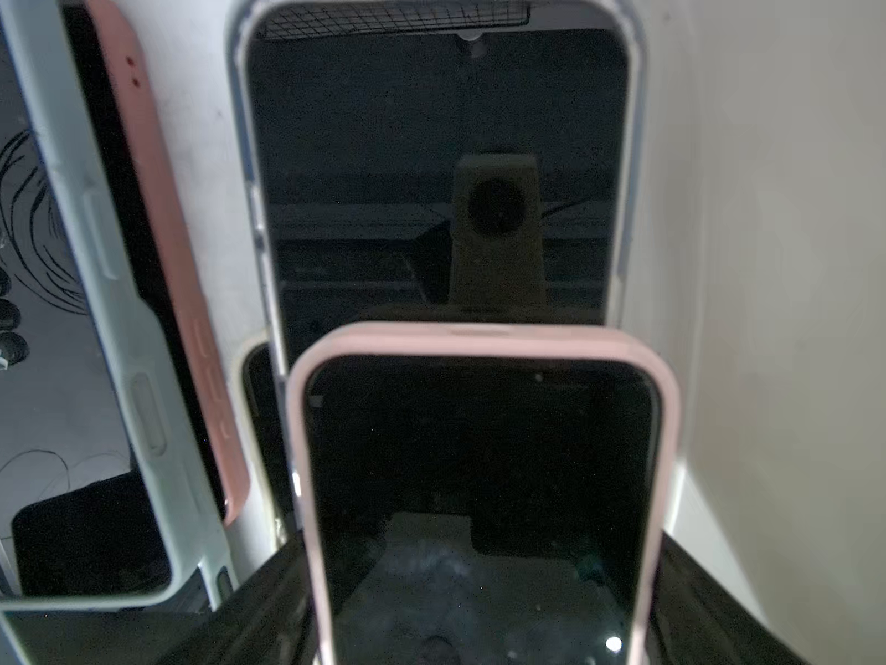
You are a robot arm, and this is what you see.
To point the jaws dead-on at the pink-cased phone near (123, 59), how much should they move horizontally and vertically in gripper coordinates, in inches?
3.6 inches left and 4.1 inches up

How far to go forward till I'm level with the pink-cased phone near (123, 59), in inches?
1.9 inches

